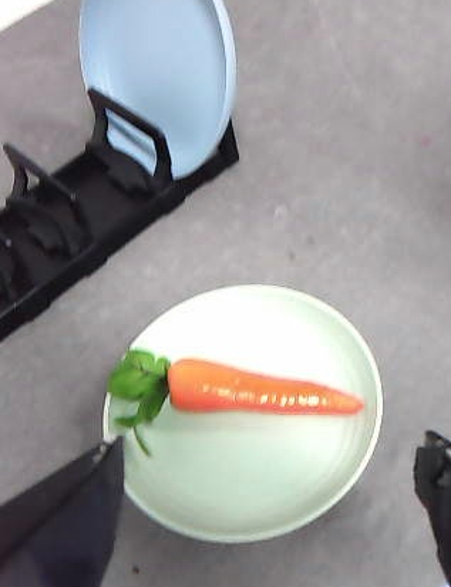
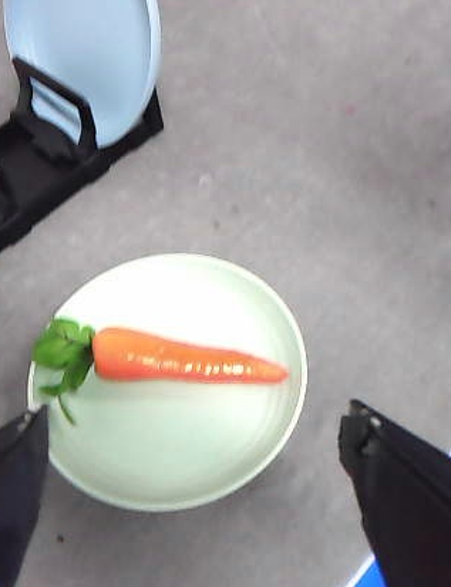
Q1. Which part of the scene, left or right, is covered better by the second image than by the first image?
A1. Right.

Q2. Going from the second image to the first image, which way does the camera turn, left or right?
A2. Left.

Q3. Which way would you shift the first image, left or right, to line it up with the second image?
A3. Left.

